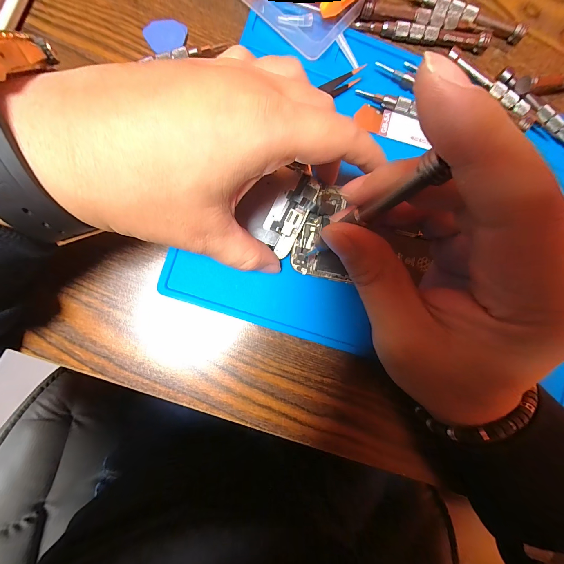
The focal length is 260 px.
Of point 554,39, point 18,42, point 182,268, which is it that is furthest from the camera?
point 554,39

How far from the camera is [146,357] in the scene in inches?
7.07

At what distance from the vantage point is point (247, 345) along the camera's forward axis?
0.186 meters

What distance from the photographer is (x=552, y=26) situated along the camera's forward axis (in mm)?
216

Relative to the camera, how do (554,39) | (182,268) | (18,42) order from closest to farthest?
1. (18,42)
2. (182,268)
3. (554,39)

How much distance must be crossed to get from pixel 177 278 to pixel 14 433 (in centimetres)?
37.3

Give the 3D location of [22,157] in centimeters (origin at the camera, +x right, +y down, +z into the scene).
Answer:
(-8.6, -4.1, 8.7)

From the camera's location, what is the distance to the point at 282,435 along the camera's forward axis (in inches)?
7.34

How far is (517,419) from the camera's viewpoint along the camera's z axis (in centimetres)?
12.8

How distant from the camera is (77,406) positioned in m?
0.388

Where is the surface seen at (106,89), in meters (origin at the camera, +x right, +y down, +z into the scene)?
(-0.063, -0.069, 0.094)

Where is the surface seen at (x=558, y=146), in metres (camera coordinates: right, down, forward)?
(0.221, -0.109, 0.210)

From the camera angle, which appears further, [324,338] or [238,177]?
[324,338]

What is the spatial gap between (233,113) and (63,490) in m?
0.553

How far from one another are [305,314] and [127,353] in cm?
12.6

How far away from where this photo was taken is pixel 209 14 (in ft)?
0.623

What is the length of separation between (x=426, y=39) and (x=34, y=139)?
260 millimetres

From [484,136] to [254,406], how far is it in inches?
7.33

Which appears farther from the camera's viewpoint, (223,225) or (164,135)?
(223,225)

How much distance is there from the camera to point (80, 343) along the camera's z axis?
6.95 inches

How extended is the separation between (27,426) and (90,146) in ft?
1.442

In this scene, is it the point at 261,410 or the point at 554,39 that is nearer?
the point at 261,410

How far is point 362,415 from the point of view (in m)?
0.193
